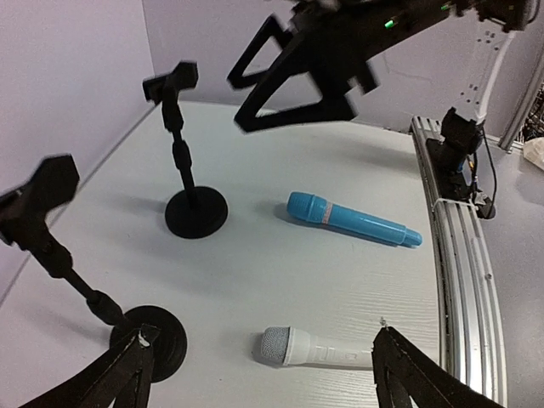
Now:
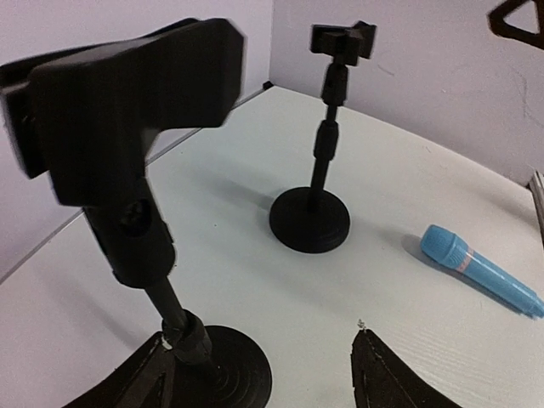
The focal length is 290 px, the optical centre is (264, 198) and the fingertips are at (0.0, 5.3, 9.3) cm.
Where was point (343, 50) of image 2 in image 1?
[162, 97]
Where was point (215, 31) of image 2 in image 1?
[57, 168]
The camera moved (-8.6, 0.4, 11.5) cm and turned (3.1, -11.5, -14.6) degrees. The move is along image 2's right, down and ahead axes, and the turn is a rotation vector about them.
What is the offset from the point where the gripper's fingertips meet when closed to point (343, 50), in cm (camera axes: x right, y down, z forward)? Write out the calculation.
Match in image 1: (162, 97)
Lens distortion: too large to triangulate
Estimated depth ≈ 21.9 cm
Right of the camera ≈ 6.8 cm
Down from the camera ≈ -12.6 cm
From the fingertips = (right, down, depth) − fingertips = (6.8, -12.6, 21.9) − (0.0, 5.3, 9.3) = (6.8, -17.9, 12.6) cm
Between the fingers? no
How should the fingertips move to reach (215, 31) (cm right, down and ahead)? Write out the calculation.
Match in image 1: (57, 168)
Lens distortion: too large to triangulate
Estimated depth ≈ 7.4 cm
Right of the camera ≈ -1.4 cm
Down from the camera ≈ -4.9 cm
From the fingertips = (right, down, depth) − fingertips = (-1.4, -4.9, 7.4) − (0.0, 5.3, 9.3) = (-1.4, -10.2, -1.9) cm
Between the fingers? no
